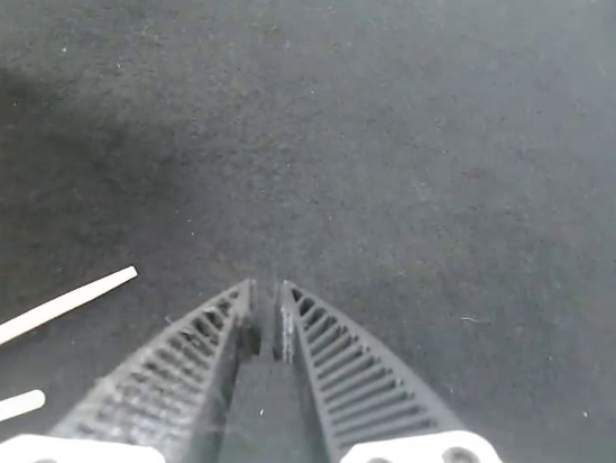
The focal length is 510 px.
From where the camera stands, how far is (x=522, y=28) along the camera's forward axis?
0.262 m

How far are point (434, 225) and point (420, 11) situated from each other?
4.90 inches

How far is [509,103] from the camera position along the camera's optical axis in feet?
0.783

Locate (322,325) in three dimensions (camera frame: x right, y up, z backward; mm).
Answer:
(3, -21, -117)

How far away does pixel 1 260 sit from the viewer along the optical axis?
184mm

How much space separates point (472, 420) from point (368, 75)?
0.153 meters

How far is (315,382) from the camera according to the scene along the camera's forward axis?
9.9 centimetres

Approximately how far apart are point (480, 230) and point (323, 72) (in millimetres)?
102

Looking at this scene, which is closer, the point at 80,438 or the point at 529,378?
the point at 80,438

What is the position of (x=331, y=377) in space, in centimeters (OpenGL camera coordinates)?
(0.5, -2.8, -9.9)

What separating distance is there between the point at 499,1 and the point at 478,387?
0.663 feet

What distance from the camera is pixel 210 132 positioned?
8.58 inches

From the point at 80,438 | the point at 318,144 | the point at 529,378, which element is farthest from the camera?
the point at 318,144

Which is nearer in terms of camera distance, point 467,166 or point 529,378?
point 529,378

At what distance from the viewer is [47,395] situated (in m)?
0.166

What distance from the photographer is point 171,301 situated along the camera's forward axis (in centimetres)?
18.3

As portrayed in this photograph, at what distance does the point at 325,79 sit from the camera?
0.237 metres

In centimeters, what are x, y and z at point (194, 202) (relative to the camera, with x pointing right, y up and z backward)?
(-4.5, 1.1, -20.1)

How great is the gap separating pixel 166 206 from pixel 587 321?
16.5 cm

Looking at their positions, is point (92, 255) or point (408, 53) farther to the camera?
point (408, 53)

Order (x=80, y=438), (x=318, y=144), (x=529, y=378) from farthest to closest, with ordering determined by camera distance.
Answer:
(x=318, y=144), (x=529, y=378), (x=80, y=438)

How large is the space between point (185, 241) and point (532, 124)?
0.162m

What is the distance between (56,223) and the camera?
0.193m
